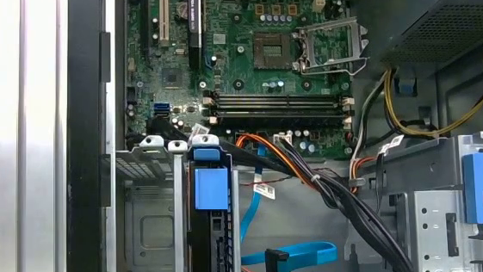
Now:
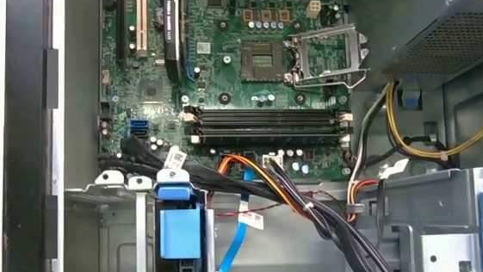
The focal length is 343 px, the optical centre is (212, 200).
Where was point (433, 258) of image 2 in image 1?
[424, 210]
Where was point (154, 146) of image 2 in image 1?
[176, 126]
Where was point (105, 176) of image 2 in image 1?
[148, 140]
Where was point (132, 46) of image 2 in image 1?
[155, 36]
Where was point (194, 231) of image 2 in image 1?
[222, 186]
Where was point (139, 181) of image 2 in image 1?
[177, 144]
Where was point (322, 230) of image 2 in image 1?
[328, 199]
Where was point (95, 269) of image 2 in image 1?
[122, 238]
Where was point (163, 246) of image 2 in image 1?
[197, 199]
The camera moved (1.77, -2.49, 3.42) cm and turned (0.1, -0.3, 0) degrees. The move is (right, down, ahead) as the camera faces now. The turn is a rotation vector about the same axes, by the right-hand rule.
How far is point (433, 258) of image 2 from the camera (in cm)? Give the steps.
Match in image 1: (424, 210)
Lens distortion: small
With the camera's turn undone = (424, 210) rotated by (-0.1, 0.3, 0) degrees = (427, 211)
Parallax in y = 211 − 258 = -47 px
Pixels from centre = 211 − 200 = 11 px
Depth = (focal length × move down − pixels from centre × move ahead) ÷ parallax = (343 × (-2.49) − 11 × 3.42) ÷ (-47) = (-854.07 − 37.62) ÷ (-47) = -891.69 ÷ (-47) = 19.0 cm
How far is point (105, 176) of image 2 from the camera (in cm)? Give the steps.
Match in image 1: (148, 140)
Lens distortion: small
With the camera's turn undone = (148, 140) rotated by (-0.1, 0.3, 0) degrees = (150, 141)
Parallax in x = 150 − 105 = 45 px
Pixels from centre = 150 − 212 = -62 px
Depth = (focal length × move right − pixels from centre × move ahead) ÷ parallax = (343 × 1.77 − (-62) × 3.42) ÷ 45 = (607.11 − (-212.04)) ÷ 45 = 819.15 ÷ 45 = 18.2 cm
